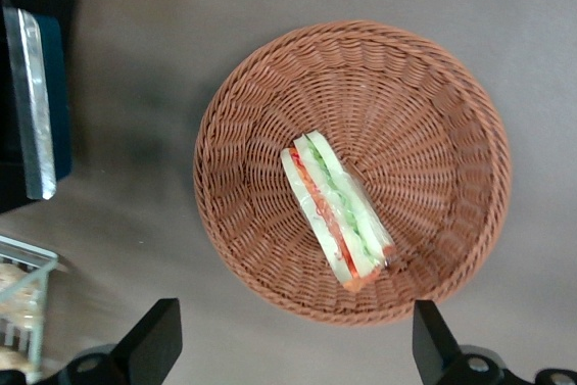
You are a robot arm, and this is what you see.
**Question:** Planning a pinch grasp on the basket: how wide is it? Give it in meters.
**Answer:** 0.289 meters

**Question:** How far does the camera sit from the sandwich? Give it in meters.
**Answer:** 0.334 meters

